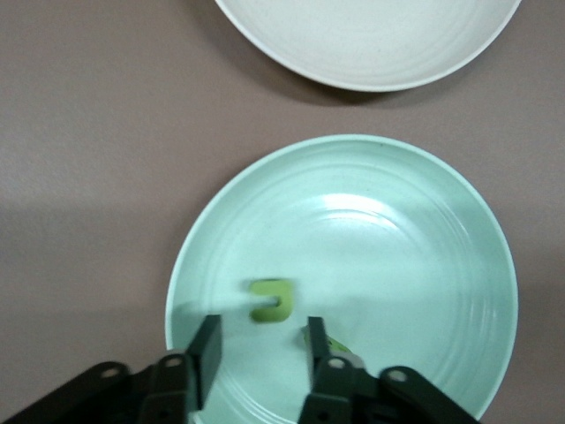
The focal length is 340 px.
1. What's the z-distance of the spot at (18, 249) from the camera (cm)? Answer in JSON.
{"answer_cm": 18.7}
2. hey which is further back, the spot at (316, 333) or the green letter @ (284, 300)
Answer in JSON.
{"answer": "green letter @ (284, 300)"}
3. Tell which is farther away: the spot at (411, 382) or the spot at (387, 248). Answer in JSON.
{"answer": "spot at (387, 248)"}
